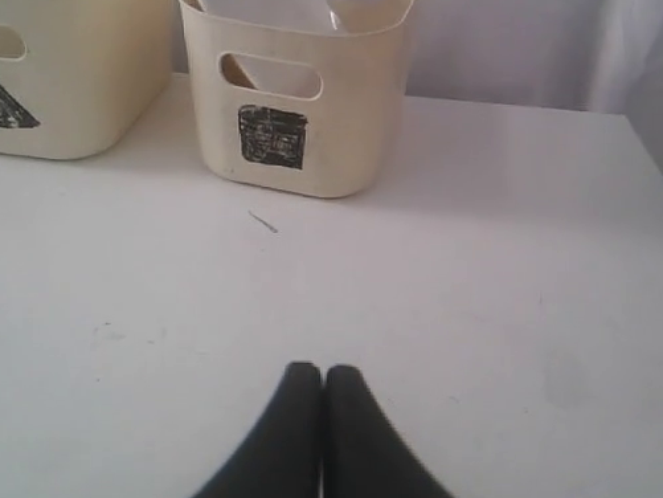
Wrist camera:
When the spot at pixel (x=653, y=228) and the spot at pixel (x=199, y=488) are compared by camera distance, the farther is the spot at pixel (x=653, y=228).
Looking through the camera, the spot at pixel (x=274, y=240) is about 50.4 cm away.
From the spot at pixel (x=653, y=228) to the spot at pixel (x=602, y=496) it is 27.5 cm.
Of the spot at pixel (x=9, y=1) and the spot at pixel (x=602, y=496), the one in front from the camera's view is the spot at pixel (x=602, y=496).
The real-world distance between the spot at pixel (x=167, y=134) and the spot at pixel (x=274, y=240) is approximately 20.5 cm.
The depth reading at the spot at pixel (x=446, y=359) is 41.1 cm.
